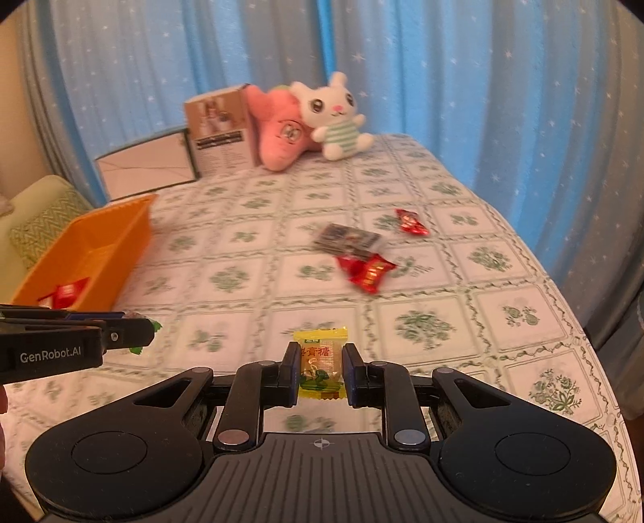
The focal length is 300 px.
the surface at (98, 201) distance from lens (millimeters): 1209
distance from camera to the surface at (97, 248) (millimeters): 450
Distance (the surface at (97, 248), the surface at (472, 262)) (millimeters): 610
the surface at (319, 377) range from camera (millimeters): 128
